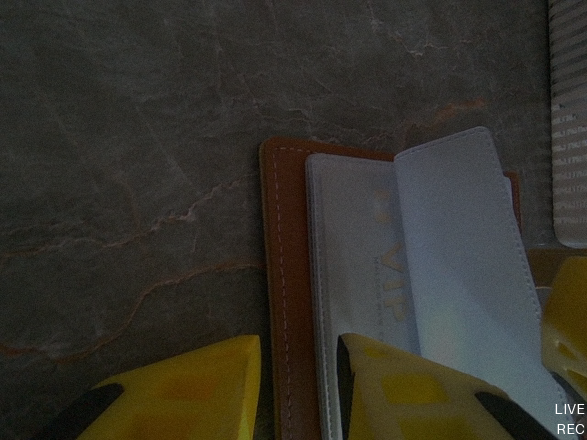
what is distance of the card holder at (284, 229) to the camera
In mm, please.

about 101mm

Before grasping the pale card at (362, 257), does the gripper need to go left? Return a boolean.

false

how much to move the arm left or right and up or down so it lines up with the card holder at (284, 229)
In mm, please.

left: 3mm; up: 26mm

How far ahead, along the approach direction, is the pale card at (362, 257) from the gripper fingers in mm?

about 26mm

